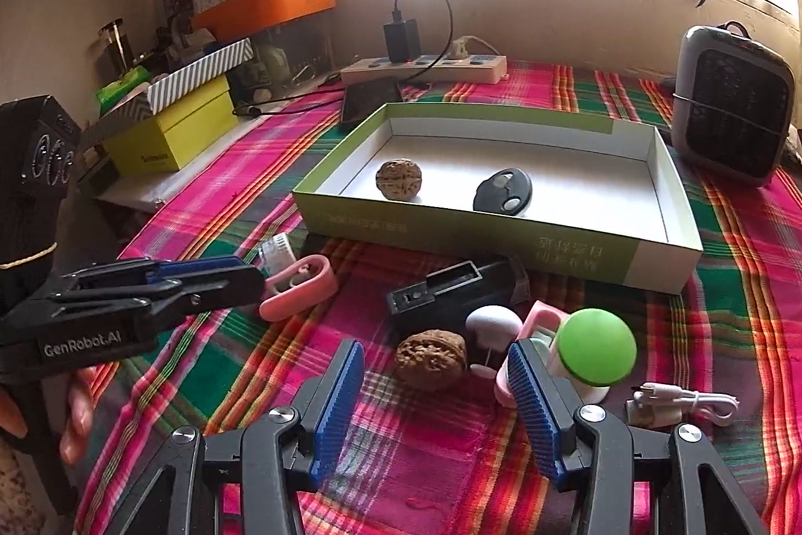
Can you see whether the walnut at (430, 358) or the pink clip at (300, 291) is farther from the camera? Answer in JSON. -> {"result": "pink clip"}
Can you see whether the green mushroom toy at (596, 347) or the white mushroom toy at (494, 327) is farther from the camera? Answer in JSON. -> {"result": "white mushroom toy"}
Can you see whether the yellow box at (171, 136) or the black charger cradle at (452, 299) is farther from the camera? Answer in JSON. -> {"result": "yellow box"}
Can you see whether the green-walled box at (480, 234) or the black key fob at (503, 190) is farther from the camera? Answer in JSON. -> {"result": "black key fob"}
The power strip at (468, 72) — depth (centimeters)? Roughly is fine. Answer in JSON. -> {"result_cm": 42}
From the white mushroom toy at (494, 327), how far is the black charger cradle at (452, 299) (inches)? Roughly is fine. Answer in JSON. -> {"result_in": 1}
